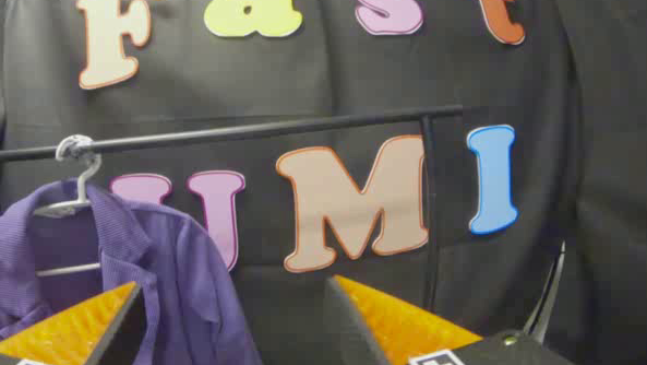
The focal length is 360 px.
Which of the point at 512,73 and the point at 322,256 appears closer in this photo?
the point at 322,256

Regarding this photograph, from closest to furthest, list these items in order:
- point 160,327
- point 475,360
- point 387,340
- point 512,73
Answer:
point 475,360 < point 387,340 < point 160,327 < point 512,73

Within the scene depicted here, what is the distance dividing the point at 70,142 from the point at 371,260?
2.143 feet

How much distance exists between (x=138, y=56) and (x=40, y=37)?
329 millimetres

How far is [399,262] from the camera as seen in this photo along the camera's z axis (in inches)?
30.99

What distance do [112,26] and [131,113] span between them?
27.5 cm

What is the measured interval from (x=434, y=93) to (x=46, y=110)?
3.208ft

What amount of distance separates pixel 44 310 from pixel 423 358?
413 millimetres

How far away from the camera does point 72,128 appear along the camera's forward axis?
668mm

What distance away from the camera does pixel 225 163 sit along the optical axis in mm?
727

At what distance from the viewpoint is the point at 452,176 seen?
81.9 cm

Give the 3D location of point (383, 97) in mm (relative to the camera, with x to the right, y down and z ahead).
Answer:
(148, -218, 796)

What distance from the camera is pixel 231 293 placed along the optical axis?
0.52 m

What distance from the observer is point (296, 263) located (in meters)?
0.75

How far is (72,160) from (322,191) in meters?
0.50

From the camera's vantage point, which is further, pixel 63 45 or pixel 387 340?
pixel 63 45

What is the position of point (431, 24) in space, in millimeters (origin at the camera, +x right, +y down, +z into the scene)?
(319, -457, 829)

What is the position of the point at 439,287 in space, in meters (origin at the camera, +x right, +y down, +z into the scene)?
(0.302, 0.298, 0.812)

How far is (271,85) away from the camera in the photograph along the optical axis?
74.4cm

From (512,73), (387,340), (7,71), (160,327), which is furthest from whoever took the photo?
(512,73)

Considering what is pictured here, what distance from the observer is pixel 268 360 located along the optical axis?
75.3 cm

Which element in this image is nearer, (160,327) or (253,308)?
(160,327)

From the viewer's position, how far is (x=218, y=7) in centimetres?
73.3
